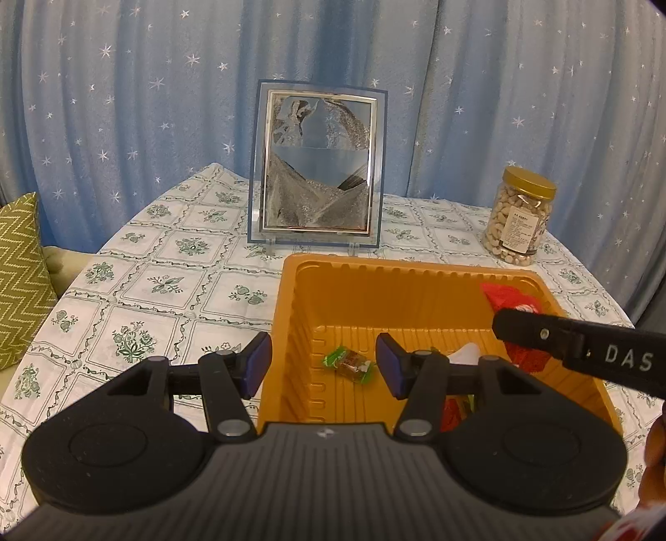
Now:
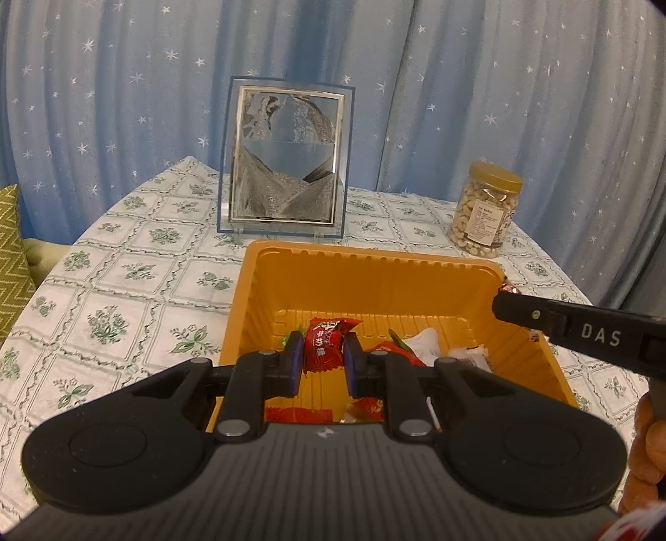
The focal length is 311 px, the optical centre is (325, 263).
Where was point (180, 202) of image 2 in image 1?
[206, 210]
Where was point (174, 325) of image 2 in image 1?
[205, 343]
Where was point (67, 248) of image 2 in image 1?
[89, 257]
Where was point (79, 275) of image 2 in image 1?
[102, 288]
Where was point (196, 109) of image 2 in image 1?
[220, 114]
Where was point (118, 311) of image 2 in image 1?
[145, 327]
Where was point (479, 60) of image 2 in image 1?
[505, 62]
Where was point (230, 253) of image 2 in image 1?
[263, 264]
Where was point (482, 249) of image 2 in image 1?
[517, 256]
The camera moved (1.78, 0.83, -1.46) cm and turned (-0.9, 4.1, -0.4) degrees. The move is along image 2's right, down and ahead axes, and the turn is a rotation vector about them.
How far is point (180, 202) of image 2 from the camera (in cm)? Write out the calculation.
In image 1: (206, 210)
Lens distortion: too large to triangulate
Estimated depth: about 47.5 cm
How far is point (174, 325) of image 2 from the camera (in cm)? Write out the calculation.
In image 1: (205, 343)
Lens distortion: too large to triangulate
Estimated depth: about 27.2 cm
